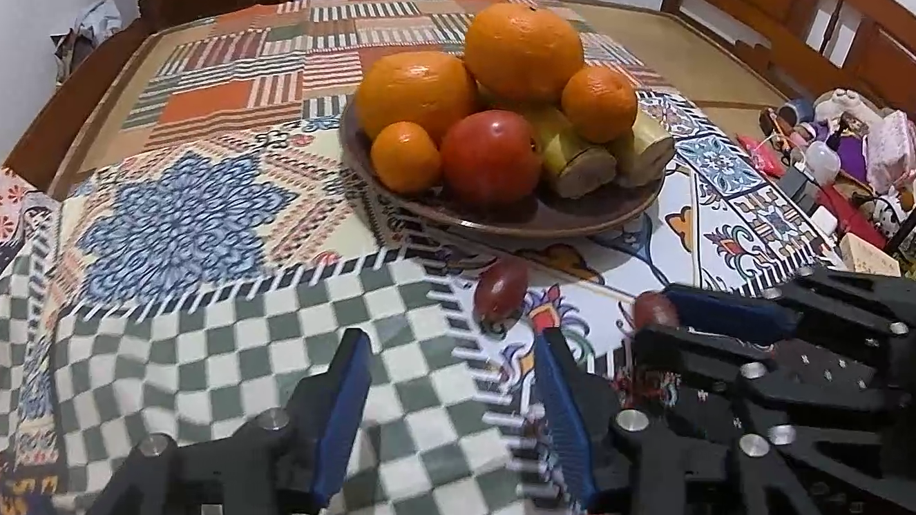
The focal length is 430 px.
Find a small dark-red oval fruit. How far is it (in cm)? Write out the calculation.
Position in the image: (501, 287)
Opposite edges: (490, 322), (511, 260)
Apparent span = √((511 - 490)² + (322 - 260)²) = 65 px
Real span ≈ 2.8 cm
Distance = focal length × real span / apparent span = 430 × 2.8 / 65 = 18.5 cm
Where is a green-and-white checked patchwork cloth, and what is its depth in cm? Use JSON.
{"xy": [233, 339], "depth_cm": 15.9}
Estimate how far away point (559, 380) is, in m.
0.09
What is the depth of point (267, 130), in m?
0.27
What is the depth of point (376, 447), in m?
0.13
